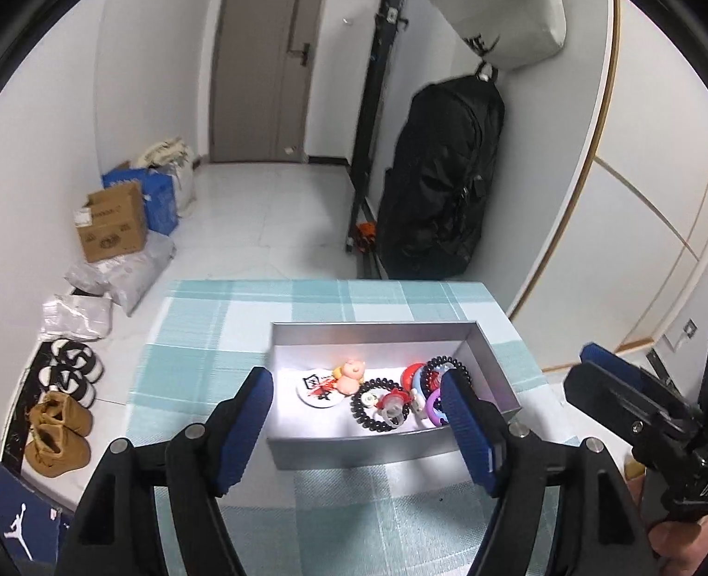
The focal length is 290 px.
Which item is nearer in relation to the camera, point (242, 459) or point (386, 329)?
point (242, 459)

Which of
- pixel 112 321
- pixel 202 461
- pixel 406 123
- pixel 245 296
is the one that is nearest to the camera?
pixel 202 461

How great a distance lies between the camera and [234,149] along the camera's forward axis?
2.076m

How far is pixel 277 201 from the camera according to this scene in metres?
1.574

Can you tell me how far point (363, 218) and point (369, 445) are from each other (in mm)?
1350

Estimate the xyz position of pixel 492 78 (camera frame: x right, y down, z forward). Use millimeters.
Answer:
(261, -404, 388)

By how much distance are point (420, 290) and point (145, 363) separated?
335 mm

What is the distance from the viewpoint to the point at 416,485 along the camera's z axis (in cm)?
17.5

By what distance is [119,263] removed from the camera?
0.746 meters

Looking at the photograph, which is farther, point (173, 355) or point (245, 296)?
point (245, 296)

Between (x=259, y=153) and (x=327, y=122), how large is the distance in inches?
24.56

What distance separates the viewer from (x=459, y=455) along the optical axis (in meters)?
0.196

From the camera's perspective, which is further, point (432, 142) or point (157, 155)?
point (157, 155)

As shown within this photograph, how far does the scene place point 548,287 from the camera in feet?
1.424

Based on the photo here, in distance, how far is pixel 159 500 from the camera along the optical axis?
4.96 inches

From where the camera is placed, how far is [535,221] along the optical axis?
1.261 feet

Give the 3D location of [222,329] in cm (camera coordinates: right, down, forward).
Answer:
(-13.5, 4.1, 27.0)

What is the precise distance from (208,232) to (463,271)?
1131mm

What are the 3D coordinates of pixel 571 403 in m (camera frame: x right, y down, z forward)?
(0.085, 0.044, 0.081)

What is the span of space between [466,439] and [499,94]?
1.842ft

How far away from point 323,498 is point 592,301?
67.5 cm

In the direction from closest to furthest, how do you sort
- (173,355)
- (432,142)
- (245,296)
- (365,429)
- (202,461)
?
(202,461)
(365,429)
(173,355)
(245,296)
(432,142)

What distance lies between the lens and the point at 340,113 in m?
2.028
